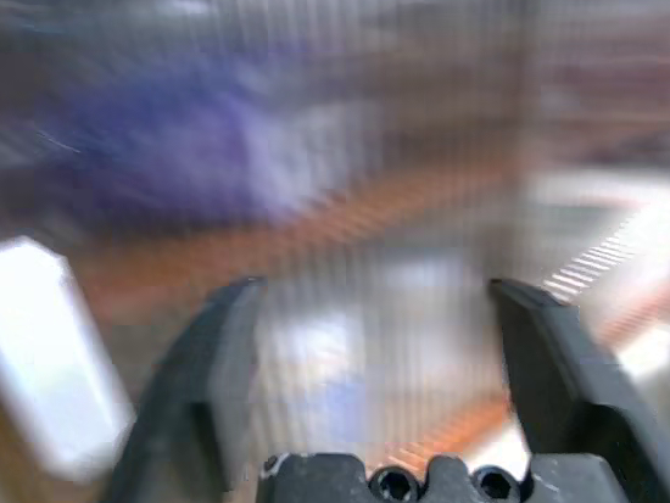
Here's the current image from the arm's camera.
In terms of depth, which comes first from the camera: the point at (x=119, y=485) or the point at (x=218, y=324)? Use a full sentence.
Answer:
Of the point at (x=119, y=485) and the point at (x=218, y=324), the lower depth value goes to the point at (x=119, y=485).
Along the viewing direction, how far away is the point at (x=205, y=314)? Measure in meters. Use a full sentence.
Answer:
The depth of the point at (x=205, y=314) is 0.090 m.
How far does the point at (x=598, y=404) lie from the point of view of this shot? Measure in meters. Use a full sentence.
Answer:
Relative to the camera, the point at (x=598, y=404) sits at a depth of 0.070 m.
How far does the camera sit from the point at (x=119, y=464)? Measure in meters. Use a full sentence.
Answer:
The point at (x=119, y=464) sits 0.066 m from the camera.
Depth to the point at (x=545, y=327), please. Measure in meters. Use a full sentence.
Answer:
The distance from the camera to the point at (x=545, y=327) is 0.085 m.
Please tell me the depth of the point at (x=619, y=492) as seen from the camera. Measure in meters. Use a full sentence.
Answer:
The camera is separated from the point at (x=619, y=492) by 0.058 m.
